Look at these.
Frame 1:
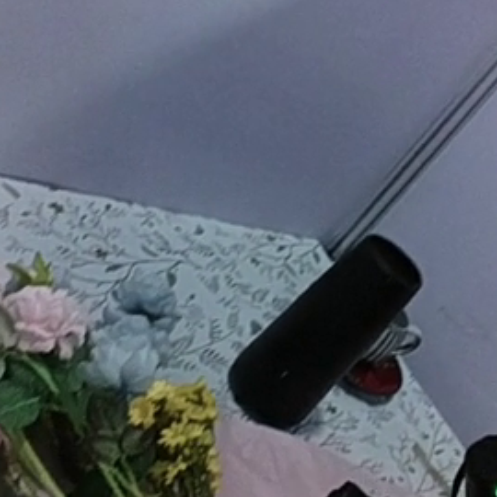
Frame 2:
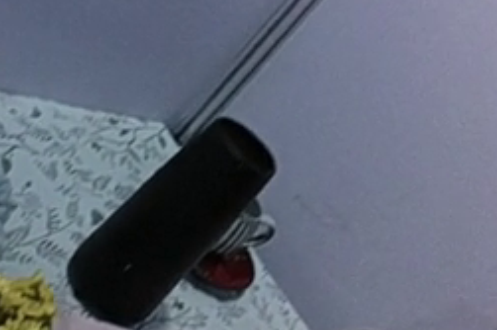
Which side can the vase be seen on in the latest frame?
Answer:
Left
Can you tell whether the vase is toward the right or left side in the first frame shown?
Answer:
Right
